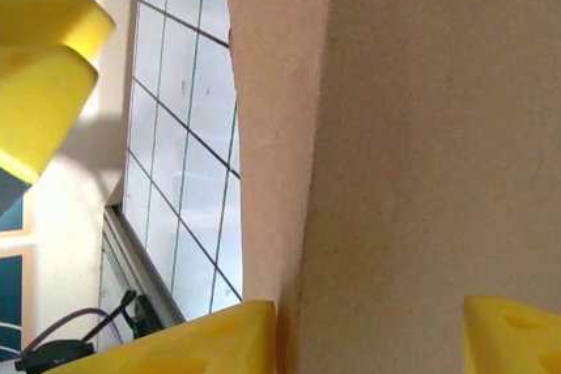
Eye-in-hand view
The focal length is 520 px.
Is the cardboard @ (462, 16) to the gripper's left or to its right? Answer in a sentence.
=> Horizontally, the cardboard @ (462, 16) is offset from the gripper to the right.
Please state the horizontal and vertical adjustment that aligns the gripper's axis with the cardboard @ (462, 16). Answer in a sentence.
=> To line the gripper up with the cardboard @ (462, 16) in its own frame, it should move 0.7 in right and 1.9 in up.
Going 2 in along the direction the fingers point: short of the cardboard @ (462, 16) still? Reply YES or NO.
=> NO
